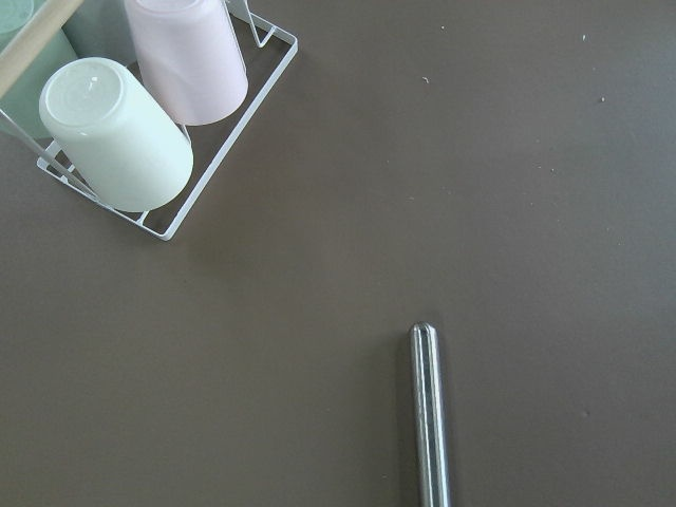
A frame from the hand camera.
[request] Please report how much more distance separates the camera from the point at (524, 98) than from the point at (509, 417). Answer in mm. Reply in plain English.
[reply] The offset in depth of the point at (524, 98) relative to the point at (509, 417) is 75 mm.
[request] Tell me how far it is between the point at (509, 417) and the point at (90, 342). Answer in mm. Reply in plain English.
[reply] The distance from the point at (509, 417) to the point at (90, 342) is 353 mm.
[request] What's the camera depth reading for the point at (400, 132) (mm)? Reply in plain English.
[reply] Relative to the camera, the point at (400, 132) sits at a depth of 467 mm.
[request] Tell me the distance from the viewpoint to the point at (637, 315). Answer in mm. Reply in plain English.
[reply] The picture puts the point at (637, 315) at a depth of 437 mm.
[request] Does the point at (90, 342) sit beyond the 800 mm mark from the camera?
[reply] no
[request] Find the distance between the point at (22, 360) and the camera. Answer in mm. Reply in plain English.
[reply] Seen from the camera, the point at (22, 360) lies at a depth of 400 mm.
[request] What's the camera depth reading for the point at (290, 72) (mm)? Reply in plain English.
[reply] The range from the camera to the point at (290, 72) is 475 mm.
